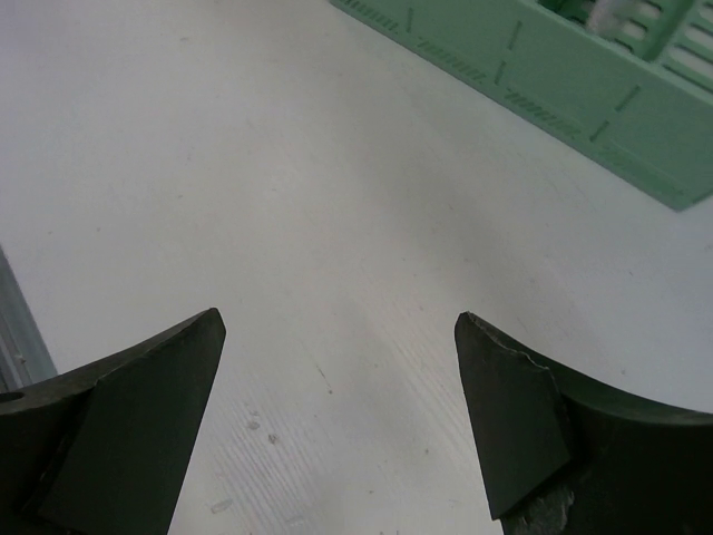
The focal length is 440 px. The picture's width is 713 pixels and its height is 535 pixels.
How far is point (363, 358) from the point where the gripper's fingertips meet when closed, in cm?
15.0

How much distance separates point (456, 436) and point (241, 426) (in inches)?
5.53

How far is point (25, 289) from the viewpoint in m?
0.317

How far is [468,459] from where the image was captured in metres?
0.276

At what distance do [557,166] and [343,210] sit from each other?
162 millimetres

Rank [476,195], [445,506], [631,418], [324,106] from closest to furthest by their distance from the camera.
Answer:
[631,418]
[445,506]
[476,195]
[324,106]

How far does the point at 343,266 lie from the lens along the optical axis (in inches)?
12.21

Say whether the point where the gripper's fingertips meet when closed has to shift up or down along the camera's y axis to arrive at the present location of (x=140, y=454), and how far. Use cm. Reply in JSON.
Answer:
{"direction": "down", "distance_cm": 2.3}

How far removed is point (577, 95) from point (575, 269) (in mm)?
116

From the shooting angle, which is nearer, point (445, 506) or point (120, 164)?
point (445, 506)

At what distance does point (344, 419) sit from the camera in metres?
0.285

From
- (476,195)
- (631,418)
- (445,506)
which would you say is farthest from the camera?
(476,195)

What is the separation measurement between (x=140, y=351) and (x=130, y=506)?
0.033 metres

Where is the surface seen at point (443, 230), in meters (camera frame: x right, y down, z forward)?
(0.063, -0.032, 0.314)

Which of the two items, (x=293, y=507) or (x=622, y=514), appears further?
(x=293, y=507)

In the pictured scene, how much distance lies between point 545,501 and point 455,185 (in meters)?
0.265

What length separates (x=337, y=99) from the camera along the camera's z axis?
343 millimetres

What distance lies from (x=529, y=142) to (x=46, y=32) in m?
0.415

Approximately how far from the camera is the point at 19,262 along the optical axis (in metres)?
0.322

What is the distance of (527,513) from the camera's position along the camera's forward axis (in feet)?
0.297

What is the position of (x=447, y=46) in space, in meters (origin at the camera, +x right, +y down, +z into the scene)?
(0.067, -0.168, 0.320)

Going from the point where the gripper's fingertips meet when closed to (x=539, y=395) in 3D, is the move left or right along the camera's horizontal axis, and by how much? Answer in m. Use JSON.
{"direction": "right", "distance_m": 0.042}

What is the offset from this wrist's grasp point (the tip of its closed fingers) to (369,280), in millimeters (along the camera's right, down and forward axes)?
(15, -12, 158)

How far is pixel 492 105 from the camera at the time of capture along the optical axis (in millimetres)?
336

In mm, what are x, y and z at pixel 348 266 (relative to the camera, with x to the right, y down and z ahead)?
(-6, -5, 310)

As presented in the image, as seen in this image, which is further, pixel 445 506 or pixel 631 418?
pixel 445 506

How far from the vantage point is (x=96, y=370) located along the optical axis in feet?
0.303
